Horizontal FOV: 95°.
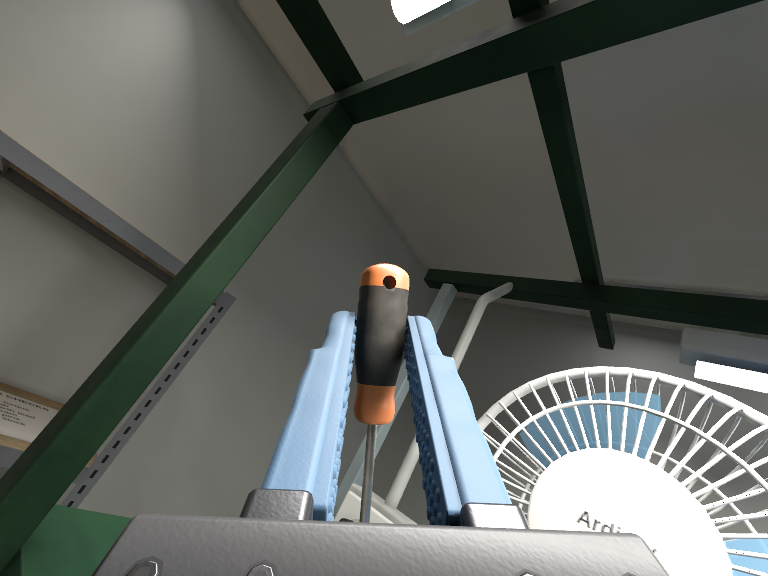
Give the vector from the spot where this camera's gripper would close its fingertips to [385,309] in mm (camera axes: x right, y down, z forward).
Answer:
(2, -10, -12)

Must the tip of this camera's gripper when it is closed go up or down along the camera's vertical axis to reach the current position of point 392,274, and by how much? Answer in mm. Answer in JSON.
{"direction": "up", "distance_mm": 26}

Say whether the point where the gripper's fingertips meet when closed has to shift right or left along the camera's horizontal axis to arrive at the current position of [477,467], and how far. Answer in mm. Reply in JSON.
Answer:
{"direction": "right", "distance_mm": 23}

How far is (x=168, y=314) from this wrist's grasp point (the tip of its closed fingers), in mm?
252

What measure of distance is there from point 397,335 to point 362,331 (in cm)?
1.5

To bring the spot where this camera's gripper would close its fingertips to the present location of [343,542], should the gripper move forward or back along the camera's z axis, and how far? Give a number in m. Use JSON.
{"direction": "back", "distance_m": 0.115}

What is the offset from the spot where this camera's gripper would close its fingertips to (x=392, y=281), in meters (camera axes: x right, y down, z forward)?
(0.006, -0.023, -0.004)

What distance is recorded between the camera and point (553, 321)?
212.7 centimetres

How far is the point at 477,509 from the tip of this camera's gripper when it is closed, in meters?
0.103

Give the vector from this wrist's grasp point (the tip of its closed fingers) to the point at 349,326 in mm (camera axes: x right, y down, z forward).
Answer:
(-13, -4, -19)

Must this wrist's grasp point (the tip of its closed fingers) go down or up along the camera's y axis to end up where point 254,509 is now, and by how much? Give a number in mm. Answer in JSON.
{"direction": "down", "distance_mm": 20}

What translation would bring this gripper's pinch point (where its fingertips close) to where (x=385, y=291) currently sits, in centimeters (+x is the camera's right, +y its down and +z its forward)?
(0.2, -1.8, -1.1)

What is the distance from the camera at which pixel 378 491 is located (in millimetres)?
2064

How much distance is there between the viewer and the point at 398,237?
89.38 inches

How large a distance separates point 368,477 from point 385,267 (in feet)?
0.300

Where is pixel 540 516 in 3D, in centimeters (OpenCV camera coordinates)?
(8.2, 12.0, 18.6)

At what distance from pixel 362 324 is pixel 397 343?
0.69 inches

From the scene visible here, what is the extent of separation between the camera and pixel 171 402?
1.412 meters

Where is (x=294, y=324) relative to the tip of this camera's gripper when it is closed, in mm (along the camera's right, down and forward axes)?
(-448, 164, 1616)

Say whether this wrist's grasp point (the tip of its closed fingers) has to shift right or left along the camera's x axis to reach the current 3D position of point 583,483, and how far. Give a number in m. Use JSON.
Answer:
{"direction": "right", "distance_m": 0.105}
